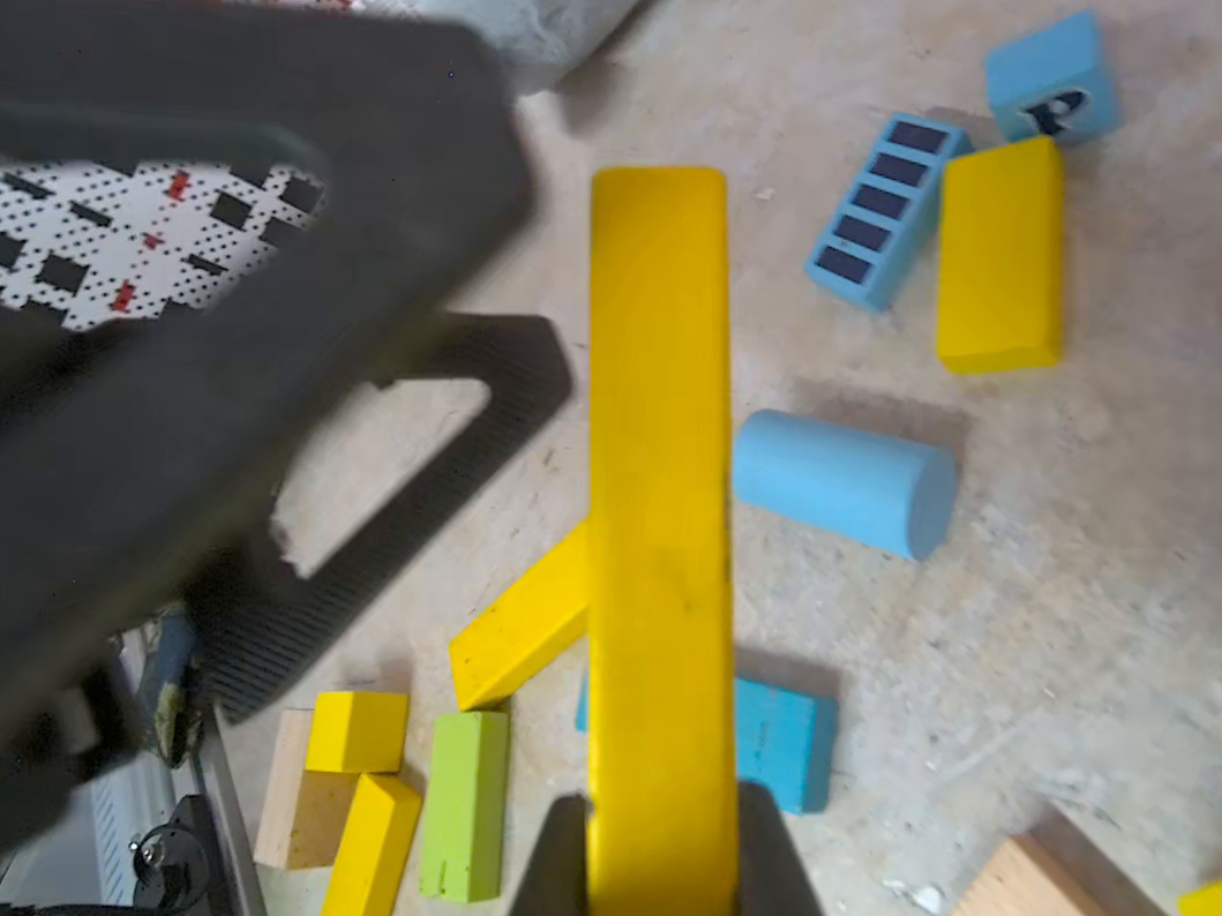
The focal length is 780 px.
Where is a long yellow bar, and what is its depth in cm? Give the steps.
Location: (661, 478)
Edges: (589, 643), (732, 642)
Apparent span = √((732 − 589)² + (643 − 642)²) = 143 px
True span ≈ 1.4 cm
Depth = focal length × true span / apparent span = 780 × 1.4 / 143 = 7.6 cm
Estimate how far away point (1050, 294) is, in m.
0.207
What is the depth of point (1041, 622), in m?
0.198
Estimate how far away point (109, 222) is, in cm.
48.5
